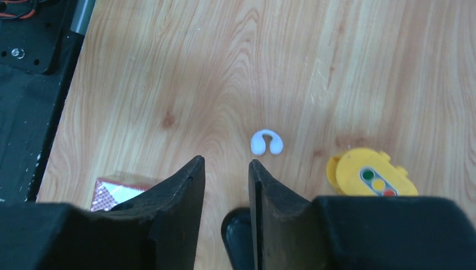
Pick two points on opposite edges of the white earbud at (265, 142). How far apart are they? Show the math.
Physical size: about 2.7 cm
Endpoints: (251, 143), (282, 141)
Apparent size = sqrt((282 - 251)^2 + (143 - 141)^2) = 31 px
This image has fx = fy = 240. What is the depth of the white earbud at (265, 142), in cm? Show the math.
Depth = focal length * physical size / apparent size = 240 * 2.7 / 31 = 20.9 cm
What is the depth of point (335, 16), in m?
0.218
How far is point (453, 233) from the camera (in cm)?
3.1
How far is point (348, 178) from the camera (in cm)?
17.6
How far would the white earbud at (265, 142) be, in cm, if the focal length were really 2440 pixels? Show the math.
Depth = focal length * physical size / apparent size = 2440 * 2.7 / 31 = 212.5 cm
